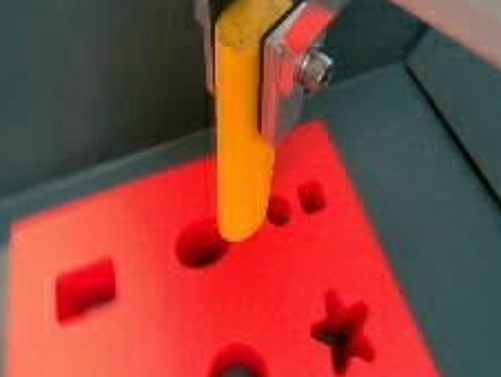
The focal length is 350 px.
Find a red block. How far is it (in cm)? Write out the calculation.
Pixel: (127, 304)
Endpoints: (9, 289), (397, 289)
Apparent span = 397 - 9 = 388 px
Physical span ≈ 23.9 cm
Distance from the camera = focal length × physical span / apparent span = 350 × 23.9 / 388 = 21.6 cm
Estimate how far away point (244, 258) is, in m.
0.221
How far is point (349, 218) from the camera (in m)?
0.234
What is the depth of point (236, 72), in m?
0.120
